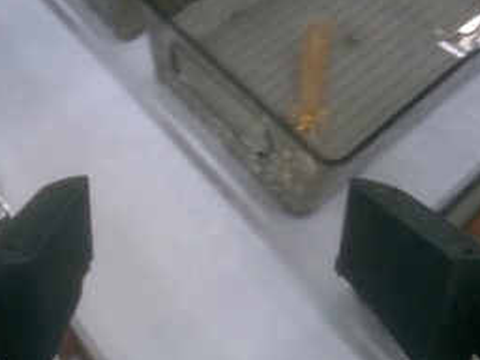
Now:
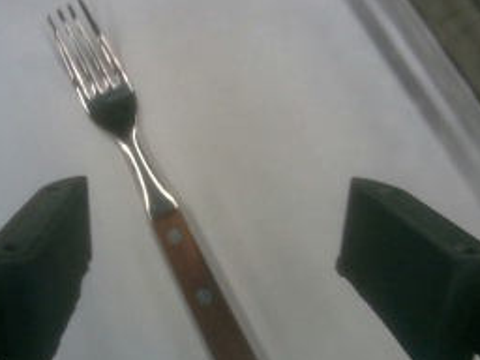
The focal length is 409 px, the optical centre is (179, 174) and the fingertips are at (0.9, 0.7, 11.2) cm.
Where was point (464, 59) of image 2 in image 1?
[237, 152]
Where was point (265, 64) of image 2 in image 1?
[108, 180]
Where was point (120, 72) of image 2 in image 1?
[3, 205]
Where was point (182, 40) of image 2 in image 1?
[47, 174]
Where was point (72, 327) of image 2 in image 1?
out of view
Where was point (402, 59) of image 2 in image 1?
[201, 158]
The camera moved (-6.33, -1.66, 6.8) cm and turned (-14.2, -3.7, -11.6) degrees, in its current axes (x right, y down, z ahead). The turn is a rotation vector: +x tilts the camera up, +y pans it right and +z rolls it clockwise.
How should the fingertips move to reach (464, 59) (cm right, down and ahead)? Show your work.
In image 1: (237, 152)
Lens distortion: small
With the camera's turn undone = (237, 152) rotated by (14.2, 3.7, 11.6) degrees = (281, 62)
Parallax in x = 281 − 464 = -183 px
Pixels from centre = 281 − 179 = 102 px
Depth = (focal length × move right − pixels from centre × move ahead) / parallax = (409 × (-6.33) − 102 × 6.8) / (-183) = (-2588.97 − 693.6) / (-183) = -3282.57 / (-183) = 17.9 cm
Right of the camera = (x − centre x) × depth / focal length = (464 − 179) × 17.9 / 409 = 12.5 cm
Down from the camera = (y − centre y) × depth / focal length = (59 − 174) × 17.9 / 409 = -5.0 cm
Offset = (right, down, depth) − fingertips = (12.5, -5.0, 17.9) − (0.9, 0.7, 11.2) = (11.6, -5.7, 6.7) cm
Between the fingers? no
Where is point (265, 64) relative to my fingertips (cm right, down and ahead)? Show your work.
In image 1: (108, 180)
Lens distortion: small
With the camera's turn undone = (108, 180) rotated by (14.2, 3.7, 11.6) degrees = (144, 66)
Parallax in x = 144 − 265 = -121 px
Pixels from centre = 144 − 179 = -35 px
Depth = (focal length × move right − pixels from centre × move ahead) / parallax = (409 × (-6.33) − (-35) × 6.8) / (-121) = (-2588.97 − (-238)) / (-121) = -2350.97 / (-121) = 19.4 cm
Right of the camera = (x − centre x) × depth / focal length = (265 − 179) × 19.4 / 409 = 4.1 cm
Down from the camera = (y − centre y) × depth / focal length = (64 − 174) × 19.4 / 409 = -5.2 cm
Offset = (right, down, depth) − fingertips = (4.1, -5.2, 19.4) − (0.9, 0.7, 11.2) = (3.2, -5.9, 8.2) cm
Between the fingers? no
